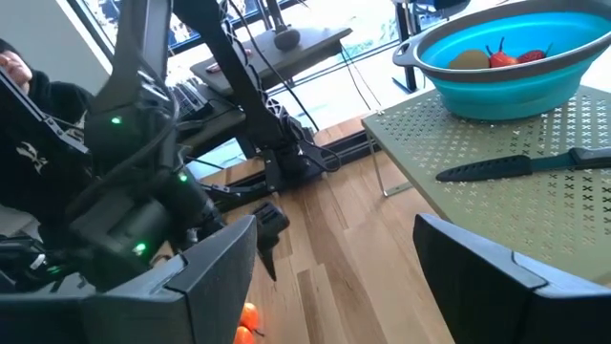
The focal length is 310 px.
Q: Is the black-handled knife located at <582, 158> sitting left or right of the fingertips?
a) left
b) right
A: b
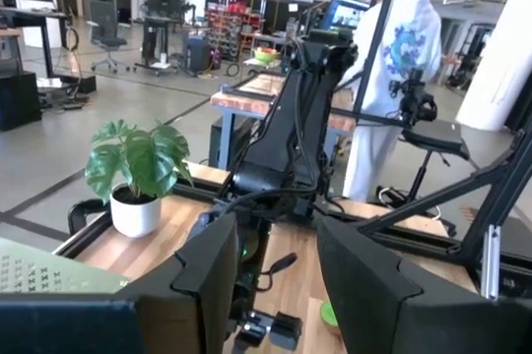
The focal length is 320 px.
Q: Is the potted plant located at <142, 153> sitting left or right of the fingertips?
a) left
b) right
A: a
